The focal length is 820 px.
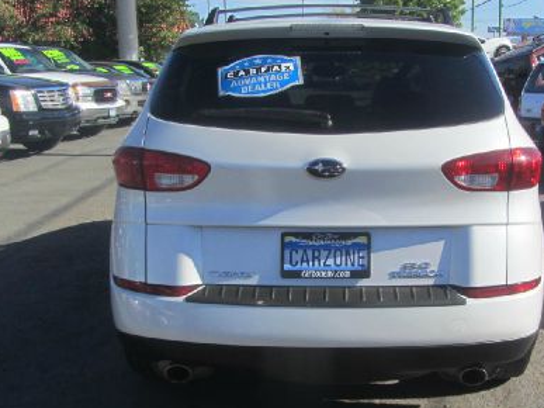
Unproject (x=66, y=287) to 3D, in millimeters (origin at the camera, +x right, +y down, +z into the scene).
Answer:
(-1499, 615, 6102)

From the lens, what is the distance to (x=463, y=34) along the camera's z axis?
3559 millimetres

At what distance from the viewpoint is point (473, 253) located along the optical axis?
3194 mm

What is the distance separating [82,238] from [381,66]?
482 cm

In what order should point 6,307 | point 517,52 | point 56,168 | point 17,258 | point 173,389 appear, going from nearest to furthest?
point 173,389 < point 6,307 < point 17,258 < point 56,168 < point 517,52

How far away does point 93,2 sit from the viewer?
36340 mm

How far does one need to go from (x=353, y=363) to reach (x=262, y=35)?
1.44 meters

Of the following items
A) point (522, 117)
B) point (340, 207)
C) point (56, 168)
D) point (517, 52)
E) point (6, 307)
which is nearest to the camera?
point (340, 207)

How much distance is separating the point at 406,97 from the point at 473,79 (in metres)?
0.31

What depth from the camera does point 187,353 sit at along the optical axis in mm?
3277

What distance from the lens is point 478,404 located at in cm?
399

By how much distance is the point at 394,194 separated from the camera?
317 cm

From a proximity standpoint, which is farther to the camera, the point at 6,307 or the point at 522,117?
the point at 522,117

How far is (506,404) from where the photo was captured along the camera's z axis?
396cm

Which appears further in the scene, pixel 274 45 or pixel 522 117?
pixel 522 117

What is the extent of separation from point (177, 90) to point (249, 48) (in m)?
0.36

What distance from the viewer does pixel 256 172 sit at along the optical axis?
3174mm

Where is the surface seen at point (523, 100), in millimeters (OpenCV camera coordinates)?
(4719, -1943, 15157)

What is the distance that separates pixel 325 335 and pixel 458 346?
0.53 m

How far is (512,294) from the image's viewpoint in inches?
127

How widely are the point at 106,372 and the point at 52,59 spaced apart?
1506 centimetres

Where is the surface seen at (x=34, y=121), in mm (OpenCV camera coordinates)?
(-3763, -1301, 13369)
